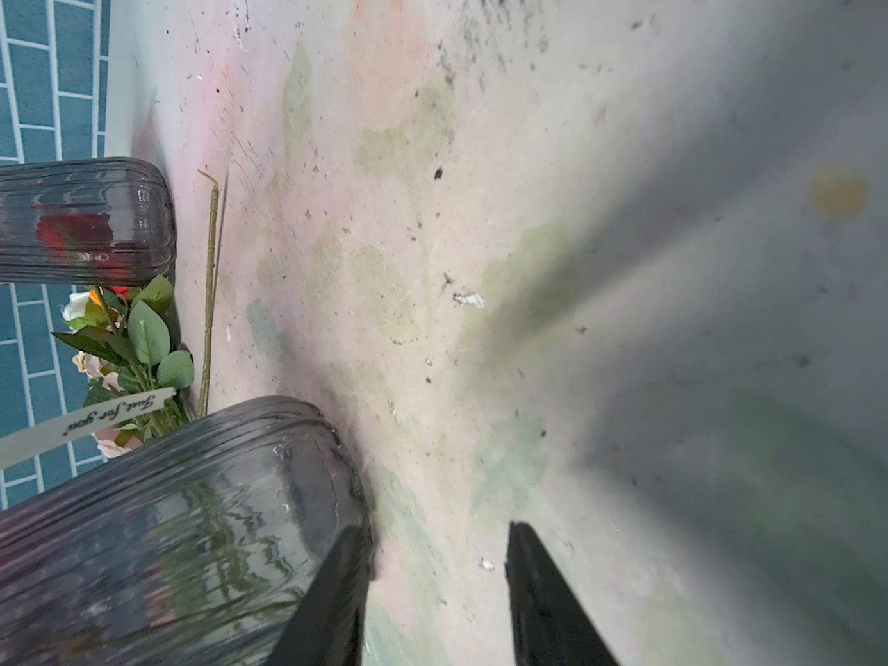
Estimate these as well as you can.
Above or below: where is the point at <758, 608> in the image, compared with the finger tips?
below
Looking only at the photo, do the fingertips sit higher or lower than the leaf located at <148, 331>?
lower
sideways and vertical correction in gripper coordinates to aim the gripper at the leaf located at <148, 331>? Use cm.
left by 25, down by 11
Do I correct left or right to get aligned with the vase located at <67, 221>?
left
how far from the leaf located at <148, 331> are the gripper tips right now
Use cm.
38
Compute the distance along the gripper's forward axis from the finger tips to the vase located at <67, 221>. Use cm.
26
